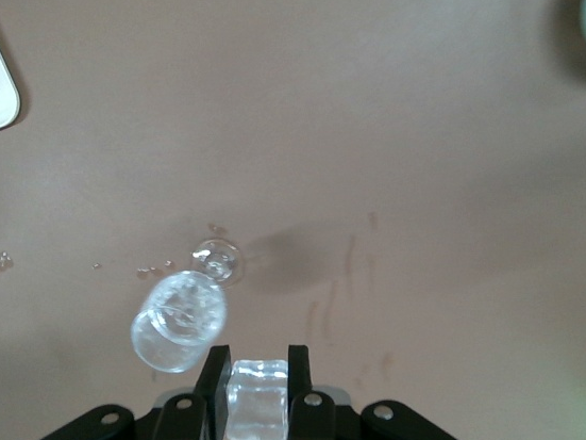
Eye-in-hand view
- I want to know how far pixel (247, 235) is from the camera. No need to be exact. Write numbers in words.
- fifty-three centimetres
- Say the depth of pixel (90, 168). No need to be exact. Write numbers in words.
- fifty-two centimetres
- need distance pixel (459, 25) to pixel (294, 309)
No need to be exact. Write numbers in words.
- thirty-nine centimetres
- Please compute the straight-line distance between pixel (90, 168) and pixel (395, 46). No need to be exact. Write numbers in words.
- forty centimetres
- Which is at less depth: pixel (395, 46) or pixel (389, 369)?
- pixel (395, 46)
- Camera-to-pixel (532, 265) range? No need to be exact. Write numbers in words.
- fifty-two centimetres
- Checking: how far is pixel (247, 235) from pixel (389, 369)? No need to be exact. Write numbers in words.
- twenty-six centimetres
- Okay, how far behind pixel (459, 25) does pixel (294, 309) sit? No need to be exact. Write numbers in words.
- nine centimetres
